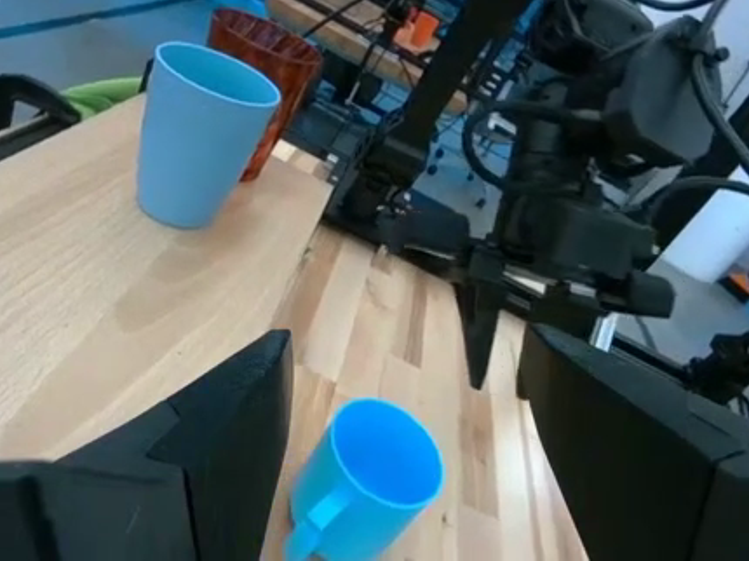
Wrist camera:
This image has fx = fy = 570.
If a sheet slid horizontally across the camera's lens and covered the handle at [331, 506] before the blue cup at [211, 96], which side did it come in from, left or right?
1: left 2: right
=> 2
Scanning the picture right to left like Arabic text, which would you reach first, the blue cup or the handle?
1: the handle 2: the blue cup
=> 1
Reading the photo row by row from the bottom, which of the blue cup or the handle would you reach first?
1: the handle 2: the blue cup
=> 1
